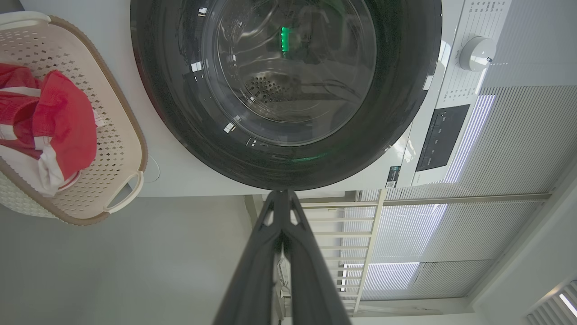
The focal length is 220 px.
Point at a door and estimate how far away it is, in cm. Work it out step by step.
Position in the image: (397, 113)
Opposite edges: (148, 95), (425, 95)
Apparent span = 425 − 148 = 277 px
Physical span ≈ 46.6 cm
Distance from the camera = focal length × physical span / apparent span = 220 × 46.6 / 277 = 37.0 cm
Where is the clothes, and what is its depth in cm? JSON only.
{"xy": [67, 122], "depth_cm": 30.9}
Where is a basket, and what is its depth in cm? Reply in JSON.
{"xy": [131, 131], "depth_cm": 44.5}
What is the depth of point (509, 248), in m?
2.014
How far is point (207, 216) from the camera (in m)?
0.990
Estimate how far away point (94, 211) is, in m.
0.345
